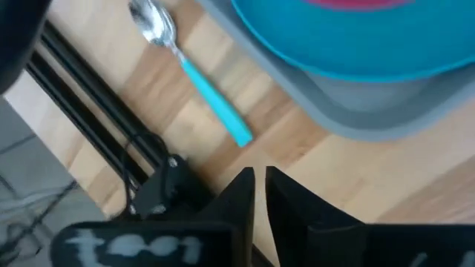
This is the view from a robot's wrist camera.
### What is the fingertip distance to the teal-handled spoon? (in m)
It's 0.172 metres.

